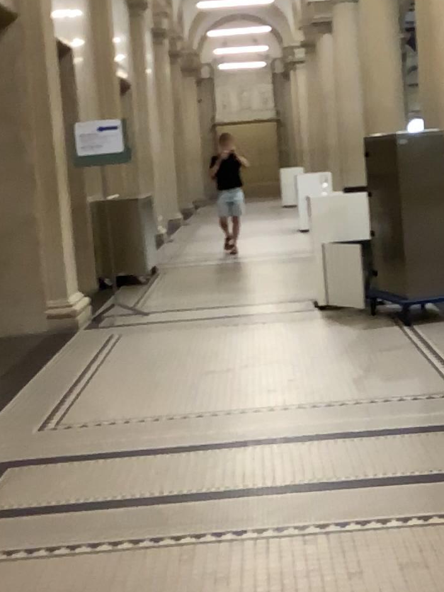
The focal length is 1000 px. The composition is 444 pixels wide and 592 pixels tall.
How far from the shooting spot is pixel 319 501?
4.04 metres

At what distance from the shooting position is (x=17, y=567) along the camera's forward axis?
370 centimetres

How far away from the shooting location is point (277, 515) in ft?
12.9

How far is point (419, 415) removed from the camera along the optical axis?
495 centimetres

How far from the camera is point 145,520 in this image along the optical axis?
403 cm
